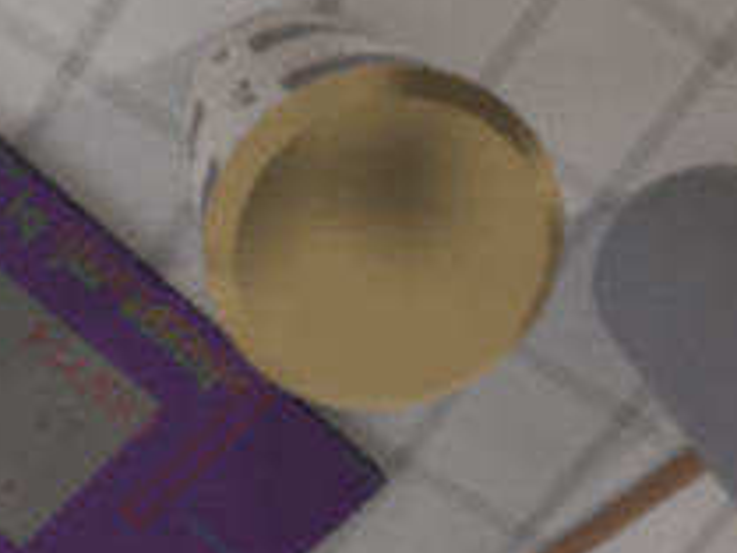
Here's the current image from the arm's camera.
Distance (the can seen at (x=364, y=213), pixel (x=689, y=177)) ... 0.168 meters.
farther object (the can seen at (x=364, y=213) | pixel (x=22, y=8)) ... Pixel (x=22, y=8).
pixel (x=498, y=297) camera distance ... 0.152 meters.
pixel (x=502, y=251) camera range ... 0.150 meters.
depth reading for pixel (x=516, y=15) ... 0.277 meters.
